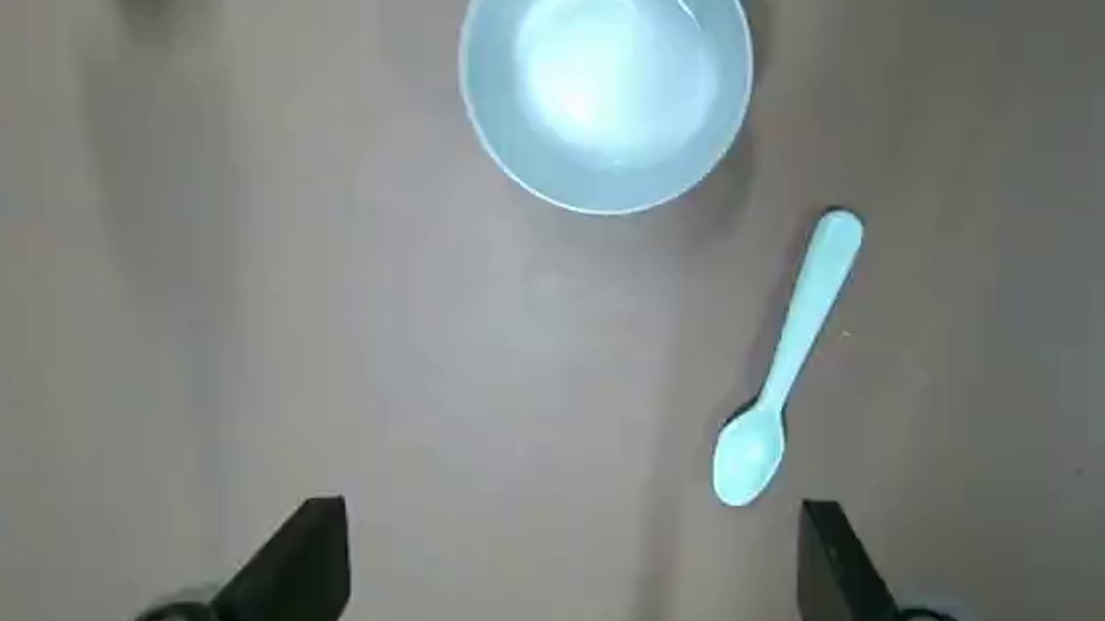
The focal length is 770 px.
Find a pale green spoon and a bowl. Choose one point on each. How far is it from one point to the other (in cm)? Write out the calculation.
Pale green spoon: pixel (748, 445), depth ≈ 39.4 cm
Bowl: pixel (604, 34), depth ≈ 34.8 cm
Difference across the image ≈ 21.0 cm
Depth difference = 39.4 - 34.8 = 4.6 cm
Straight-line distance = √(difference across the image² + depth difference²) = √(21.0² + 4.6²) = 21.5 cm
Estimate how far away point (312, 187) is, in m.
0.388
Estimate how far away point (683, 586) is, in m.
0.425
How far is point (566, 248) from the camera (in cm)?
38.3
